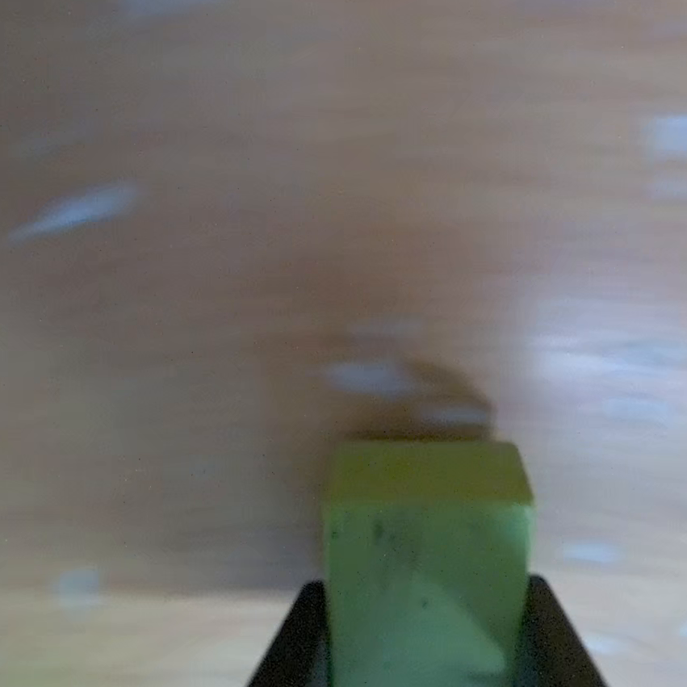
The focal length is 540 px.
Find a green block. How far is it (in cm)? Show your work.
Position in the image: (430, 506)
Opposite edges: (328, 609), (522, 609)
Span in pixels = 522 − 328 = 194 px
Physical span ≈ 2.8 cm
Depth = focal length × physical span ÷ span in pixels = 540 × 2.8 ÷ 194 = 7.8 cm
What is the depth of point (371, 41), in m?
0.07
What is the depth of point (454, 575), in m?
0.08
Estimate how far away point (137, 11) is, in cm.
6.7
